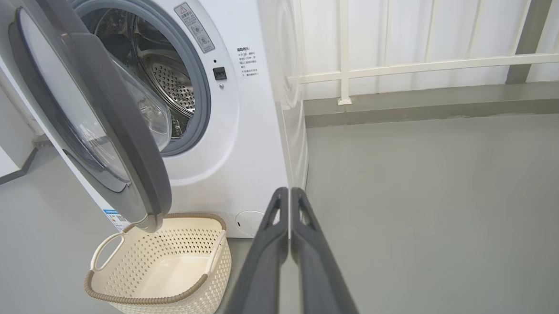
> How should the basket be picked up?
Grip it by a handle or its rim and lift it clear of the open washer door.
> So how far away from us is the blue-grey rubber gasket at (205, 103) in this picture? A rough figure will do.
446 millimetres
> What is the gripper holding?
Nothing
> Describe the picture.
A white front-loading washing machine stands with its door open on a grey floor, with a cream basket in front of it and closed dark gripper fingers in the foreground.
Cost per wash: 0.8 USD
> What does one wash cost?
0.8 USD
